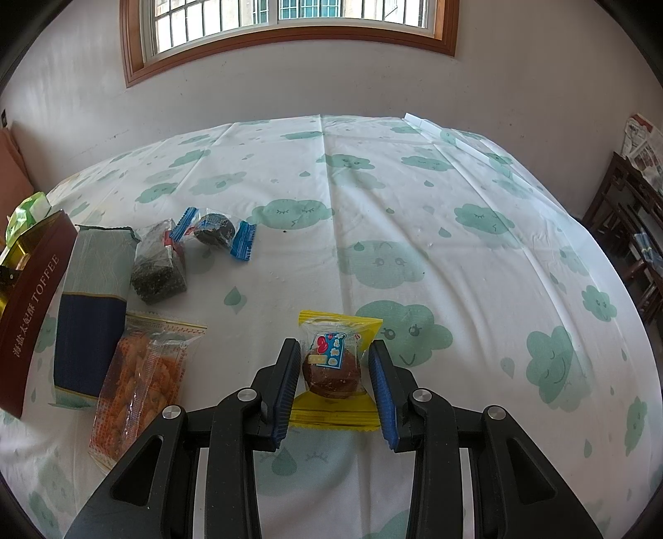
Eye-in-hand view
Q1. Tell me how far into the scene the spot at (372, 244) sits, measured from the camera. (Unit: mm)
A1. 183

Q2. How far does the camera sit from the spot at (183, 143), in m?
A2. 0.374

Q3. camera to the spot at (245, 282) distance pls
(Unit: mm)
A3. 159

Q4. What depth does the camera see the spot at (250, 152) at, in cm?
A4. 30.2

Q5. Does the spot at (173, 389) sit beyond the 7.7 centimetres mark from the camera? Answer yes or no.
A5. yes

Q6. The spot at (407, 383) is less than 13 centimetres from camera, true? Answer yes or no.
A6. yes

